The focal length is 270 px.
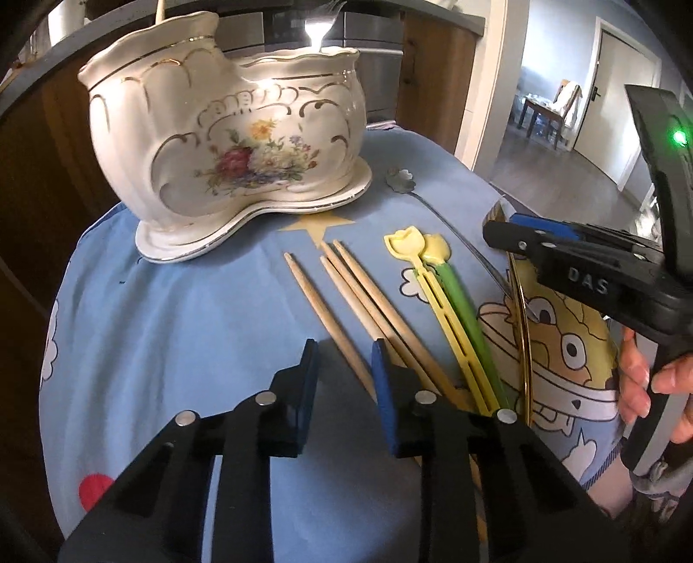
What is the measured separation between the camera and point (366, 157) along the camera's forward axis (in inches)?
9.52

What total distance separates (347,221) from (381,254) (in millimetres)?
39

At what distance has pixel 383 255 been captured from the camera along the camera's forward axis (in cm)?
16.9

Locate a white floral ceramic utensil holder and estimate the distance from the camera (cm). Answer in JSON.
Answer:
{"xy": [234, 143], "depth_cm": 11.7}

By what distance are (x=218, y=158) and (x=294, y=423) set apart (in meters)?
0.13

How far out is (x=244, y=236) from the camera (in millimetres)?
175

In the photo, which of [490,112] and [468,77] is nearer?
[468,77]

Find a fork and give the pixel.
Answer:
(318,26)

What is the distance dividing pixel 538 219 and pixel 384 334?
0.14 metres

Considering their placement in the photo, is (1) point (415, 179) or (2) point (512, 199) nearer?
(1) point (415, 179)

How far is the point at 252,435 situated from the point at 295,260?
118 millimetres

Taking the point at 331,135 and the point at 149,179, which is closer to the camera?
the point at 149,179

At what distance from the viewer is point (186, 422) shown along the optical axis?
62mm

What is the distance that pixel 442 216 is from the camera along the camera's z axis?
0.20m

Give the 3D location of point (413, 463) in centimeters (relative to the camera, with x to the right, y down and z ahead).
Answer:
(3.1, 7.9, 9.5)

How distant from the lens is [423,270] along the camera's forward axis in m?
0.15

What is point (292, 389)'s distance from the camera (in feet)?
0.28

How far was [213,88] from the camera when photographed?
92 millimetres

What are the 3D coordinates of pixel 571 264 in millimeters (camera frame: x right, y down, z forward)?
(92, -8, 78)
